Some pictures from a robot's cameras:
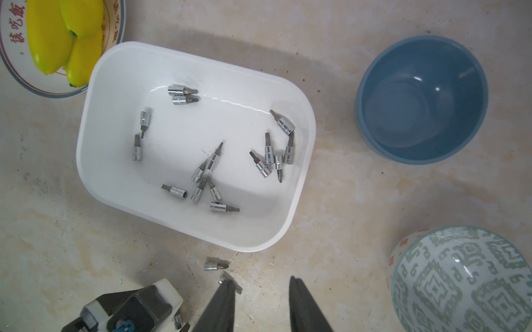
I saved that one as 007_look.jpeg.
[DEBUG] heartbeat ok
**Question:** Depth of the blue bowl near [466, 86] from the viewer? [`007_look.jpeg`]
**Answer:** 18.5 centimetres.

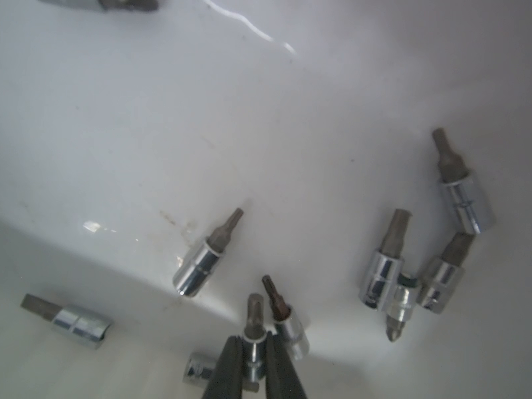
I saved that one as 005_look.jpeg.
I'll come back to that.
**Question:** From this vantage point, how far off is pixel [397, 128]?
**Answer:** 8.7 centimetres.

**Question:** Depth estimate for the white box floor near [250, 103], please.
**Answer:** 8.1 centimetres.

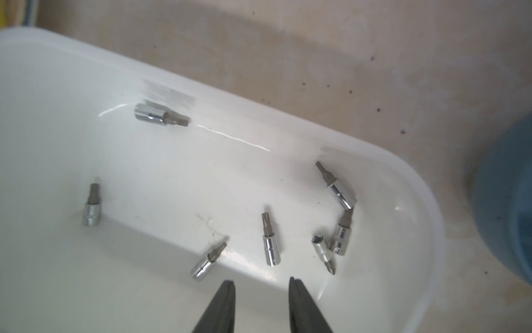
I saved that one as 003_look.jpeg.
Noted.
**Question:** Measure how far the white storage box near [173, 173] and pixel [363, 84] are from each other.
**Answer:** 15.8 centimetres.

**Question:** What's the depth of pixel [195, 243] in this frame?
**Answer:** 16.2 centimetres.

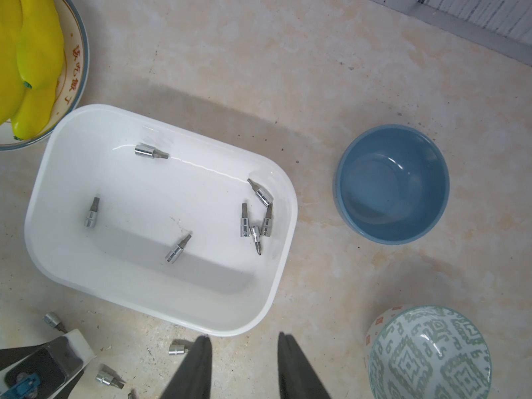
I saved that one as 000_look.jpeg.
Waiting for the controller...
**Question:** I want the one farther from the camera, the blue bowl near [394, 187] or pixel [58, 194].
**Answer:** The blue bowl near [394, 187].

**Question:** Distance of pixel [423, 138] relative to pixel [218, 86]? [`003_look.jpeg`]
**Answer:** 15.3 centimetres.

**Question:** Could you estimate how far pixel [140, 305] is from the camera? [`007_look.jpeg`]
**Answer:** 16.7 centimetres.

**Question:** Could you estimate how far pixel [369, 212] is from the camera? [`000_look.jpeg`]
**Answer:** 28.2 centimetres.

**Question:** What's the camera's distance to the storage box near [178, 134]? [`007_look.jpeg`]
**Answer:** 25.8 centimetres.

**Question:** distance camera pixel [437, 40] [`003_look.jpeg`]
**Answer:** 12.3 centimetres.

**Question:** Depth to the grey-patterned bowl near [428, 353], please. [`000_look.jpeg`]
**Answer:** 26.7 centimetres.

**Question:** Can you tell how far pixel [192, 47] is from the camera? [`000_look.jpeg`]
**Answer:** 27.9 centimetres.

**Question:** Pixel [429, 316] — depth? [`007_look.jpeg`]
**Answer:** 20.3 centimetres.

